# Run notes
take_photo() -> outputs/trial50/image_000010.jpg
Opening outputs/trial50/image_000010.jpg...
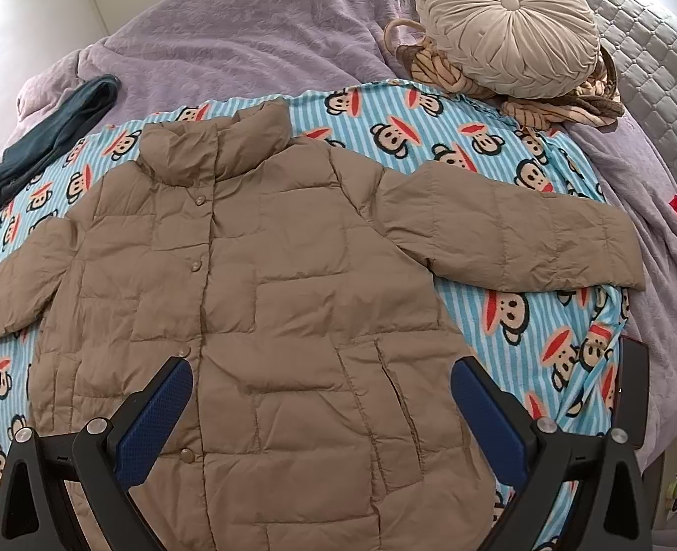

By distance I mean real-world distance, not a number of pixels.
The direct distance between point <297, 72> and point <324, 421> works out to 0.618 metres.
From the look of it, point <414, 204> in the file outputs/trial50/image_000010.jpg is 0.350 metres from the camera.
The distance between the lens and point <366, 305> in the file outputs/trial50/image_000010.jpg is 0.299 metres.
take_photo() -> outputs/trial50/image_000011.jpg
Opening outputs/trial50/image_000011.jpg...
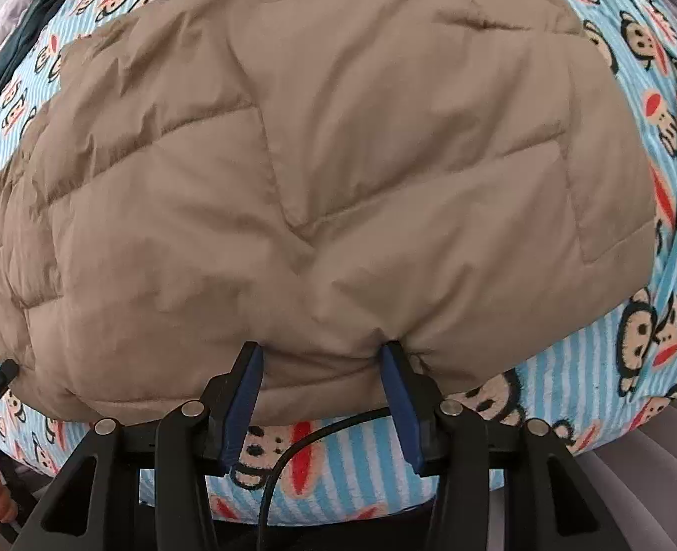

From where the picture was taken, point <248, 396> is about 0.092 metres away.
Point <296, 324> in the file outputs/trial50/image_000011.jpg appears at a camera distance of 0.115 metres.
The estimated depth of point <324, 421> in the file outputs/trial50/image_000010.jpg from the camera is 0.248 metres.
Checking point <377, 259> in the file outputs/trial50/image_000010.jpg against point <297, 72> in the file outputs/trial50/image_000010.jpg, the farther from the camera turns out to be point <297, 72> in the file outputs/trial50/image_000010.jpg.
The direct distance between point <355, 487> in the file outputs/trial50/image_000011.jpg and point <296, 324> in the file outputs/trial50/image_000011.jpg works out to 0.131 metres.
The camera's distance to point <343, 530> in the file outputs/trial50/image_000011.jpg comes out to 0.171 metres.
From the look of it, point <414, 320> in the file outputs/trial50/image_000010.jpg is 0.302 metres from the camera.
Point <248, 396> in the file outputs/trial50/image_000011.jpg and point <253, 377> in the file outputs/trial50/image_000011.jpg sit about 0.010 metres from each other.
